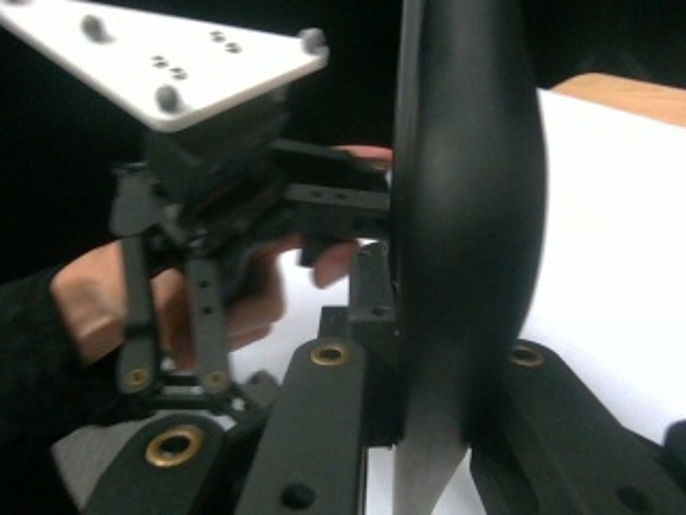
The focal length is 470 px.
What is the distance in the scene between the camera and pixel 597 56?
1.39m

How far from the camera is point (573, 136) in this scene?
47.6cm

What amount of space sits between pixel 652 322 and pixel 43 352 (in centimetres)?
34.2

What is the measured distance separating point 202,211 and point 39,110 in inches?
31.24

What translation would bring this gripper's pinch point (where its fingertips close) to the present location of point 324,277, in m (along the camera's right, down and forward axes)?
(-0.019, 0.003, 0.094)

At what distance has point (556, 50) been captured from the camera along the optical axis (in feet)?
4.74

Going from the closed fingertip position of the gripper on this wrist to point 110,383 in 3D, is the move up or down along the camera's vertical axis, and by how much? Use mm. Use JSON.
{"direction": "down", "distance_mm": 56}

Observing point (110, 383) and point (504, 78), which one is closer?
point (504, 78)

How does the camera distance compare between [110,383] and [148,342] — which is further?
[110,383]

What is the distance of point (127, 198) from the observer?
0.529 ft

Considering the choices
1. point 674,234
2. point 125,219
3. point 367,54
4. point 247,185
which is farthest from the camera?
point 367,54

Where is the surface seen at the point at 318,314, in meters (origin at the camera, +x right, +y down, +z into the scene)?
(-0.021, 0.048, 0.394)

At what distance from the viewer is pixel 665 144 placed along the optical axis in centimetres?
41.7

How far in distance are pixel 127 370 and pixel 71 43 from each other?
0.322ft

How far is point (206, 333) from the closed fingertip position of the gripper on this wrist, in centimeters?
6.5

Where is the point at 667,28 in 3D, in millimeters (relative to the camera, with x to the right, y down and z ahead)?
(889, -625, 1246)

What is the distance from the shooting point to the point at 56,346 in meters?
0.22

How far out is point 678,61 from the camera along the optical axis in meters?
1.27

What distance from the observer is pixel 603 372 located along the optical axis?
27.3cm

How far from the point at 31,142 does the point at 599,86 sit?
87.4cm

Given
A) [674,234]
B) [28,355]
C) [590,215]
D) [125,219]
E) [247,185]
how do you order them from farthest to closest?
[590,215] > [674,234] > [28,355] > [247,185] > [125,219]

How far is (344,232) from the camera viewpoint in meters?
0.19

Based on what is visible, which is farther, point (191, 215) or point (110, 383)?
point (110, 383)

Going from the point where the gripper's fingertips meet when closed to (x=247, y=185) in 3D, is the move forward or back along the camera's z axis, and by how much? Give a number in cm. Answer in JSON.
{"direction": "forward", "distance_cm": 7.0}

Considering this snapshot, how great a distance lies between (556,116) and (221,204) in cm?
46.2

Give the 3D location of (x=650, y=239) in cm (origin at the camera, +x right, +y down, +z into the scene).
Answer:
(22.8, -1.3, 33.8)

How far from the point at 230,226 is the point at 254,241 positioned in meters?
0.01
